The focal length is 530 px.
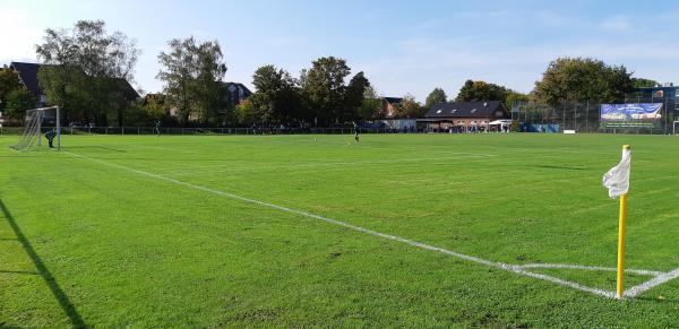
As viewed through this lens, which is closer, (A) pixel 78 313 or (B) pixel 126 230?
(A) pixel 78 313

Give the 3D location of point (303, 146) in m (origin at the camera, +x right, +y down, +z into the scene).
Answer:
(-2.48, -1.26, 36.59)

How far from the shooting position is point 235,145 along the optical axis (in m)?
38.3

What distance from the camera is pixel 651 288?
5.34 metres

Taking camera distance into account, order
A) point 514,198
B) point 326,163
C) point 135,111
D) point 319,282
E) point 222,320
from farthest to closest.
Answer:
point 135,111 → point 326,163 → point 514,198 → point 319,282 → point 222,320

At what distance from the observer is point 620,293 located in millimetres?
5059

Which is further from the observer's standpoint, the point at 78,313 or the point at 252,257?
the point at 252,257

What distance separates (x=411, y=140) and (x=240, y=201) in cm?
3974

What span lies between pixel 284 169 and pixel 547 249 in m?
12.5

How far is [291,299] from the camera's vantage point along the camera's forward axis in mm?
5066

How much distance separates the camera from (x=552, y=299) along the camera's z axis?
5.08 m

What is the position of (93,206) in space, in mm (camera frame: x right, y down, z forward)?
(-4843, 824, 10336)

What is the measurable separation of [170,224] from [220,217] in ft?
3.00

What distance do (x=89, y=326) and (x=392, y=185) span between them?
1001cm

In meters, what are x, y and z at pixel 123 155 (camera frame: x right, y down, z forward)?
(-10.74, -0.45, 26.17)

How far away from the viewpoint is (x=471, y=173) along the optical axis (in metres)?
16.9

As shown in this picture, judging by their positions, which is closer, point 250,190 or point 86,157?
point 250,190

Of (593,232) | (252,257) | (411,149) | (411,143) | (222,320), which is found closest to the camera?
(222,320)

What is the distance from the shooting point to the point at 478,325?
176 inches

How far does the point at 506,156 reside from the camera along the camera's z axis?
2520 cm

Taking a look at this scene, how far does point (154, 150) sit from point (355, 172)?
17.4 meters

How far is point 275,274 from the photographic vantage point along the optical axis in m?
5.84

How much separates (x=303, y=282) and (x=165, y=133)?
250ft
